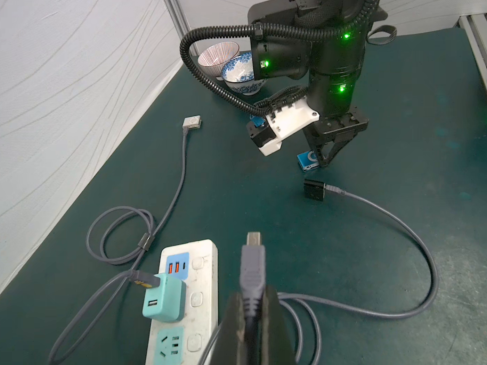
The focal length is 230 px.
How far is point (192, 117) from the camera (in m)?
0.548
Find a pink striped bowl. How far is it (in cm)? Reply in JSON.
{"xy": [223, 51], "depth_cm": 64.0}
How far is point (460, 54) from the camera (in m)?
0.457
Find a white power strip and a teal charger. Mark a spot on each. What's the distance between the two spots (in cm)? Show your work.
White power strip: at (188, 260), depth ≈ 31.7 cm
Teal charger: at (165, 297), depth ≈ 25.1 cm
Difference in the image plane ≈ 1.8 cm
Depth difference = 31.7 - 25.1 = 6.6 cm
Total distance = sqrt(difference in the image plane^2 + depth difference^2) = sqrt(1.8^2 + 6.6^2) = 6.8 cm
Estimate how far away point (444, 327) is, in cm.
23.6
